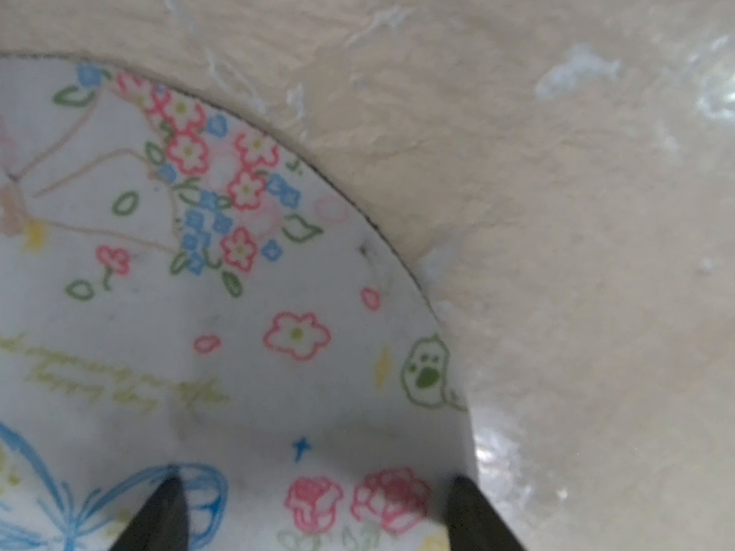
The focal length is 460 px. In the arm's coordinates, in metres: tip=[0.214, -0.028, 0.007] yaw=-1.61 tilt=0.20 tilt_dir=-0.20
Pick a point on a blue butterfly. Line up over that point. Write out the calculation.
Blue butterfly: pixel (57, 532)
Where the gripper would land: (330, 502)
Offset right in the picture ≈ -0.054 m
Offset up in the picture ≈ -0.002 m
Picture right, in the arm's axes = (cos(yaw), sin(yaw)) = (cos(-1.61), sin(-1.61)) = (-0.039, -0.999)
Picture up, in the arm's axes = (-sin(yaw), cos(yaw)) = (0.999, -0.039)
Move = offset right * picture right + offset up * picture up = -0.054 * (-0.039, -0.999) + (-0.002) * (0.999, -0.039) = (0.000, 0.054) m
New position = tip + move = (0.214, -0.028) + (0.000, 0.054) = (0.214, 0.026) m
Length of the move = sqrt(0.000^2 + 0.054^2) = 0.054 m
Lined up before the move (within 0.02 m)? 0.054 >= 0.02, so no
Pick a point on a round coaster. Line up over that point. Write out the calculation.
Round coaster: pixel (34, 294)
Where the gripper would land: (330, 502)
Offset right in the picture ≈ -0.051 m
Offset up in the picture ≈ 0.045 m
Picture right, in the arm's axes = (cos(yaw), sin(yaw)) = (cos(-1.61), sin(-1.61)) = (-0.039, -0.999)
Picture up, in the arm's axes = (-sin(yaw), cos(yaw)) = (0.999, -0.039)
Move = offset right * picture right + offset up * picture up = -0.051 * (-0.039, -0.999) + 0.045 * (0.999, -0.039) = (0.047, 0.049) m
New position = tip + move = (0.214, -0.028) + (0.047, 0.049) = (0.261, 0.021) m
Length of the move = sqrt(0.047^2 + 0.049^2) = 0.068 m
Lined up before the move (within 0.02 m)? 0.068 >= 0.02, so no
